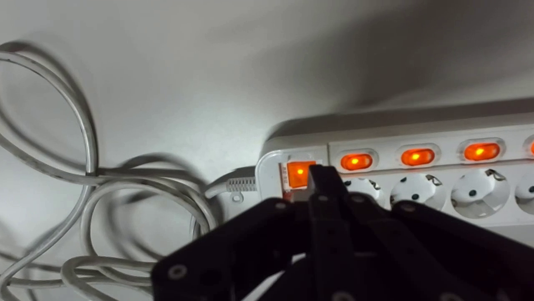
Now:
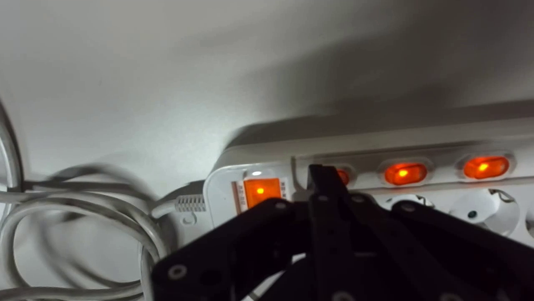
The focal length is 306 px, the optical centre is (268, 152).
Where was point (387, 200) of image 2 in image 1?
[402, 179]
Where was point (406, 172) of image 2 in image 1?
[418, 155]
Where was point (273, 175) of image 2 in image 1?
[311, 158]
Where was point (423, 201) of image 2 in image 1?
[431, 180]
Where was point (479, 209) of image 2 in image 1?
[478, 188]
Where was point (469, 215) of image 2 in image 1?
[470, 194]
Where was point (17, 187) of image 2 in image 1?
[93, 172]
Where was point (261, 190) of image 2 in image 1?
[301, 171]
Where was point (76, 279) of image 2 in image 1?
[132, 252]
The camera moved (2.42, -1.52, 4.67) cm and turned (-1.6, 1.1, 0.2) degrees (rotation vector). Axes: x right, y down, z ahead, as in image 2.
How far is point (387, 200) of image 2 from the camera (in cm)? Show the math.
Same point in image 1: (402, 179)
Lens distortion: small
With the camera's turn undone = (402, 179) rotated by (1.6, -1.1, -0.2) degrees = (395, 170)
Disparity in y = 170 - 200 = -30 px
Pixels from centre = 170 - 152 = 18 px
Depth = (focal length * move down - pixels from centre * move ahead) / disparity = (306 * (-1.52) - 18 * 4.67) / (-30) = (-465.12 - 84.06) / (-30) = -549.18 / (-30) = 18.3 cm
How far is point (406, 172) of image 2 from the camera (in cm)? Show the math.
Same point in image 1: (418, 155)
Lens distortion: small
With the camera's turn undone = (418, 155) rotated by (1.6, -1.1, -0.2) degrees = (411, 146)
Disparity in y = 146 - 172 = -26 px
Pixels from centre = 146 - 152 = -6 px
Depth = (focal length * move down - pixels from centre * move ahead) / disparity = (306 * (-1.52) - (-6) * 4.67) / (-26) = (-465.12 - (-28.02)) / (-26) = -437.1 / (-26) = 16.8 cm
